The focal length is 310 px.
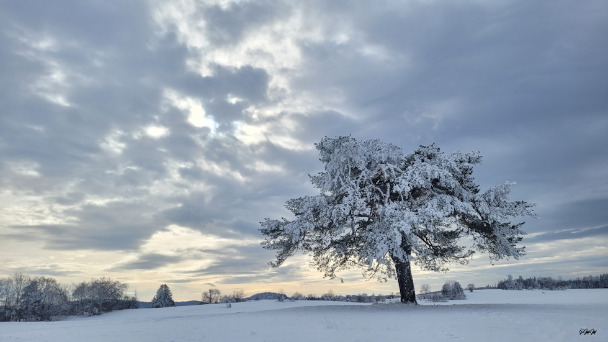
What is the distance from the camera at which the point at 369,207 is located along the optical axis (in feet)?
64.9

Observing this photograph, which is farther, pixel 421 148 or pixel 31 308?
pixel 31 308

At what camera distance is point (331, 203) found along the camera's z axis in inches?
824

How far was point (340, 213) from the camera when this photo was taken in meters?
18.3

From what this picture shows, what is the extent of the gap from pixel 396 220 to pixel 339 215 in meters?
3.48

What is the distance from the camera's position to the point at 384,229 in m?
17.6

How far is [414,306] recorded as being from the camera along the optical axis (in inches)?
710

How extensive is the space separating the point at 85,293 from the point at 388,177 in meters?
57.4

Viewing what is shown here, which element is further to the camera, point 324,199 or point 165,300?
point 165,300

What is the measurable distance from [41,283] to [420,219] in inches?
2340

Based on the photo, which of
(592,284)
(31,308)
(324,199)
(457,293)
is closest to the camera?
(324,199)

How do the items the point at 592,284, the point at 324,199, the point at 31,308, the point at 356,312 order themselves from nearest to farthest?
the point at 356,312 → the point at 324,199 → the point at 31,308 → the point at 592,284

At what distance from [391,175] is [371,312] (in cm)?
821

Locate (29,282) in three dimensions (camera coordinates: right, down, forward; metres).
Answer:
(-43.25, 17.59, 48.12)

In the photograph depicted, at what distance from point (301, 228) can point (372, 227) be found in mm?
4305

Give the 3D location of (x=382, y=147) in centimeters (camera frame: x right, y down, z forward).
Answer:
(537, -161, 2092)

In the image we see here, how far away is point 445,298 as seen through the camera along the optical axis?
47094 mm

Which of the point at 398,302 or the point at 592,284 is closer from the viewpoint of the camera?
the point at 398,302

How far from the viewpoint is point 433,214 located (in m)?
16.3

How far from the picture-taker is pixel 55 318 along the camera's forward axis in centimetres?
4247

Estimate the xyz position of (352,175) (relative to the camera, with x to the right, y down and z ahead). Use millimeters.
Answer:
(3378, 344, 21188)

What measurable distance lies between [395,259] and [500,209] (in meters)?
6.74

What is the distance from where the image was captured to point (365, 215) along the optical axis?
1977 centimetres
